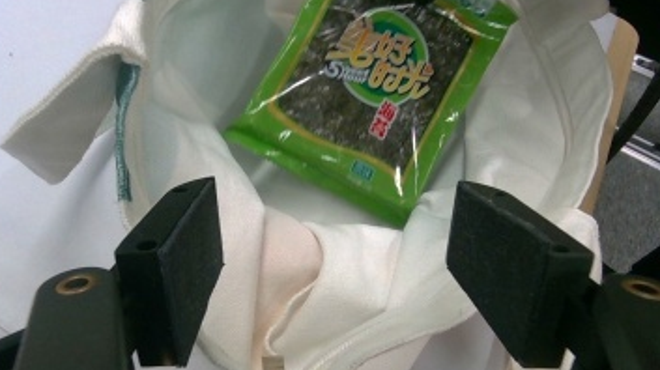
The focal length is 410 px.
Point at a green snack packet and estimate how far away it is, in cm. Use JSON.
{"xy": [350, 116], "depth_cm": 22.6}
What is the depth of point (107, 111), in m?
0.14
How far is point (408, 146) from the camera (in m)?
0.23
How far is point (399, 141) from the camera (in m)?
0.23
